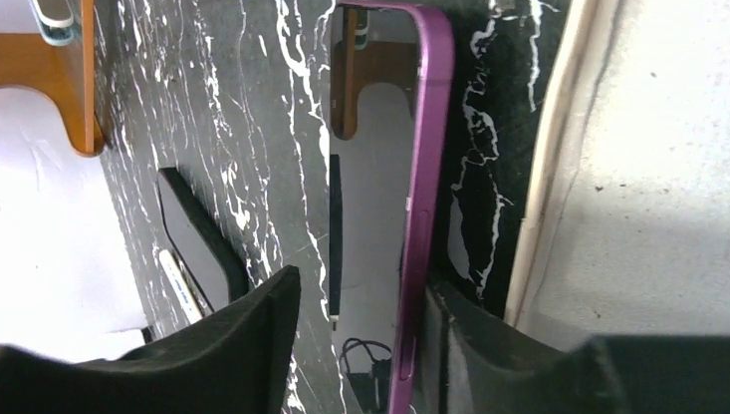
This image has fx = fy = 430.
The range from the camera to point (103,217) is 30 in.
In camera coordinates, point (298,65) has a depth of 7 in.
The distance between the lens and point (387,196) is 5 in.
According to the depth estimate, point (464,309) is 4 in from the camera.
